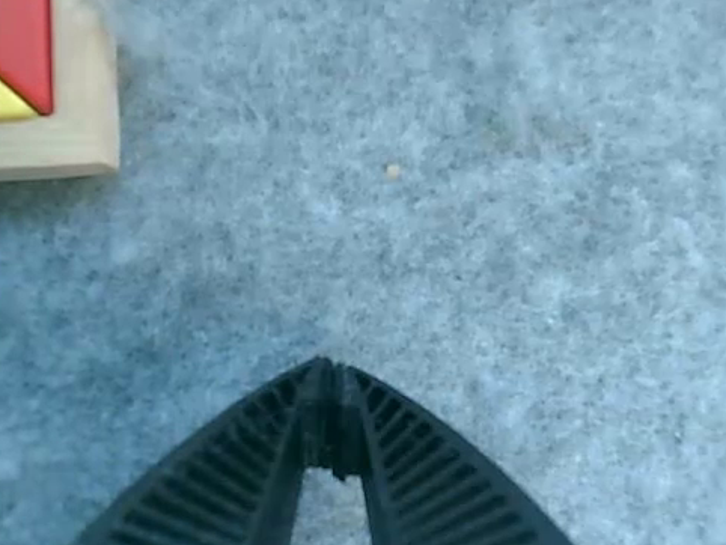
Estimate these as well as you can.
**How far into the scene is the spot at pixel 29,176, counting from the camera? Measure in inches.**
5.2 inches

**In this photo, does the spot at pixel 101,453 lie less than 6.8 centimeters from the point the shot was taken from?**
Nope

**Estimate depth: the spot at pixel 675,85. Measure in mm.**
141 millimeters

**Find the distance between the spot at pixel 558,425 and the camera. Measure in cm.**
13.5 centimeters

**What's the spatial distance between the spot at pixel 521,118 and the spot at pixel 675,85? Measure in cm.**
3.4 centimeters

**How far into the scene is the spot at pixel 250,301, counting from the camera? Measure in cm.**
13.5 centimeters

